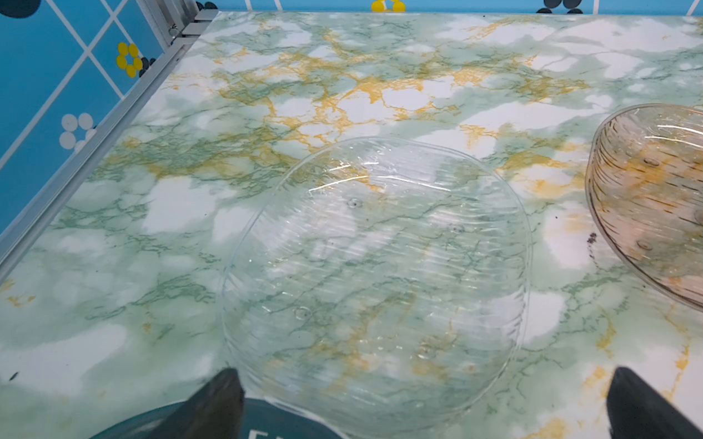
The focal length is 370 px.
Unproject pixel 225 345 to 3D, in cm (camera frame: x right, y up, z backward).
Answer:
(-5.8, -5.6, -20.3)

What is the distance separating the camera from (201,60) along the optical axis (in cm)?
37.4

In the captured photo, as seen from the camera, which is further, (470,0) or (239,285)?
(470,0)

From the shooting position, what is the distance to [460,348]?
17.9 centimetres

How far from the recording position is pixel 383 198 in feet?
0.779

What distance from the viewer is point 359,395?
0.177m

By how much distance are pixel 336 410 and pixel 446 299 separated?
0.227ft

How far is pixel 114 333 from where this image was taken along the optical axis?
0.718ft

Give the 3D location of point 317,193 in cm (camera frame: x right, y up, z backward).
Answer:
(-1.9, 1.7, -24.9)

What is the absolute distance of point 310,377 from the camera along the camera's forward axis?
0.185 metres

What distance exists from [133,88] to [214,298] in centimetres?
23.6

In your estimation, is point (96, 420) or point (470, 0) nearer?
point (96, 420)

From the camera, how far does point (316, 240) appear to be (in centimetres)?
22.8

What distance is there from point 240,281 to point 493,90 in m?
0.227

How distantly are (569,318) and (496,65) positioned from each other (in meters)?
0.219

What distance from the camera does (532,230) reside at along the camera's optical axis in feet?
0.675

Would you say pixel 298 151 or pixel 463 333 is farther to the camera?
pixel 298 151
